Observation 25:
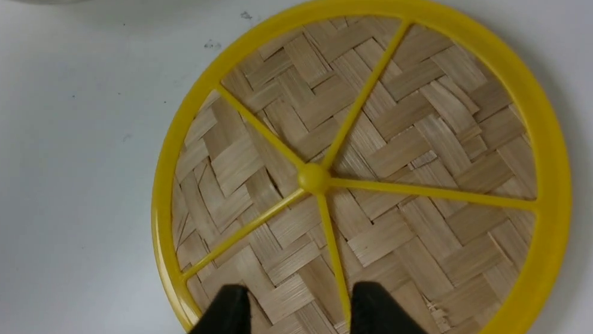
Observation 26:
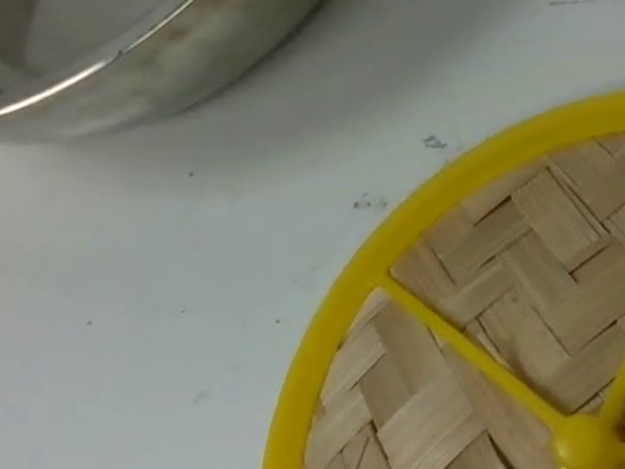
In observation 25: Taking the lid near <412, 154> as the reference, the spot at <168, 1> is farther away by 3.8 inches.
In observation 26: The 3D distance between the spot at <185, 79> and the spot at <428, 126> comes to 3.0 inches.
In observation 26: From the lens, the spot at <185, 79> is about 15.8 inches away.
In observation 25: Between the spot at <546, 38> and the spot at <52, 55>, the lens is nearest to the spot at <546, 38>.
